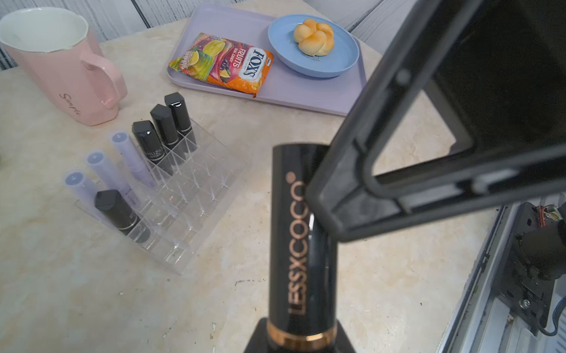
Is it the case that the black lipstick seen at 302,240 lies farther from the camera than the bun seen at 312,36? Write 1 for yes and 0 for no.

0

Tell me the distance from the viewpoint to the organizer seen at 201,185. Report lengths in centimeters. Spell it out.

thirty-two centimetres

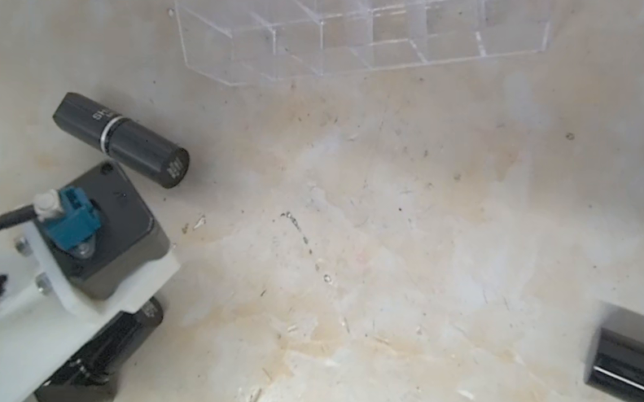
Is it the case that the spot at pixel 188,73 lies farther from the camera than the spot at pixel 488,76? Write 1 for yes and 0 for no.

1

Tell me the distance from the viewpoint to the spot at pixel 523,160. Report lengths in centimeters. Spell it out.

twenty-one centimetres

